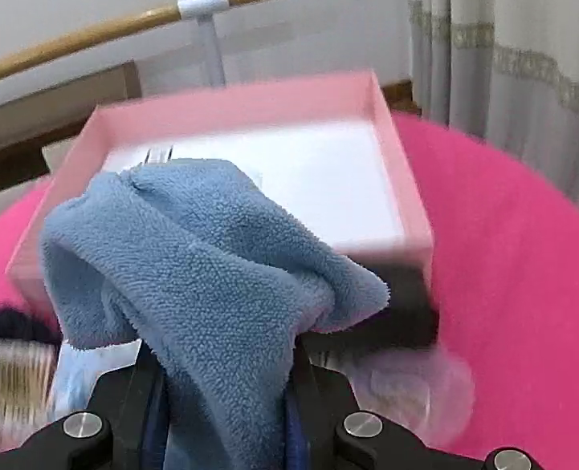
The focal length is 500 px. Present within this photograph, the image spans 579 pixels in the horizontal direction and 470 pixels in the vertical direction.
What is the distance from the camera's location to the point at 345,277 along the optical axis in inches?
4.44

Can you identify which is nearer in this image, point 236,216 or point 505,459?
point 505,459

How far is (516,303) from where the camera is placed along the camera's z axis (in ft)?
0.955

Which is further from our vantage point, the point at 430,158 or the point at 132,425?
the point at 430,158

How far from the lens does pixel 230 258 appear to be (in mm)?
100

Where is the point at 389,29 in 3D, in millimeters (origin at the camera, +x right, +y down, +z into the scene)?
(441, -855, 1939)

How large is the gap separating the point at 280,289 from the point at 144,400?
3.5 cm

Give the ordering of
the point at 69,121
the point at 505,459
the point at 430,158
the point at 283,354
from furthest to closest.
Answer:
1. the point at 69,121
2. the point at 430,158
3. the point at 283,354
4. the point at 505,459

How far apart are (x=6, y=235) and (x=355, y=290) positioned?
1.294ft

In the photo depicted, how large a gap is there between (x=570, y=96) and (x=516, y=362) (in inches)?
41.33

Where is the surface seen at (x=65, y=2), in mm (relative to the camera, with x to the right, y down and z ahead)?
(-710, -763, 1363)

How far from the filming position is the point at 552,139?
1.189 metres

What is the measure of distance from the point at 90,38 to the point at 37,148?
37.3cm

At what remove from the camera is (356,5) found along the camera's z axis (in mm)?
1811

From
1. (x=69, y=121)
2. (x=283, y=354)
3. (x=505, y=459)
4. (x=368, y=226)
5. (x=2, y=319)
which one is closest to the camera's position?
(x=505, y=459)

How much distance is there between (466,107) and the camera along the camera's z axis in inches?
61.81

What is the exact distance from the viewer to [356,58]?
77.63 inches

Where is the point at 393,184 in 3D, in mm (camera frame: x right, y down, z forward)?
(78, -37, 363)

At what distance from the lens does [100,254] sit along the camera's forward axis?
0.316ft

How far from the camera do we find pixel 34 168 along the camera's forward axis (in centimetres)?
134.7

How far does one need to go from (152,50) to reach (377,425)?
171.0 cm

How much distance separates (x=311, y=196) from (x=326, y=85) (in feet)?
0.451

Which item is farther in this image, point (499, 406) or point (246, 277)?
point (499, 406)
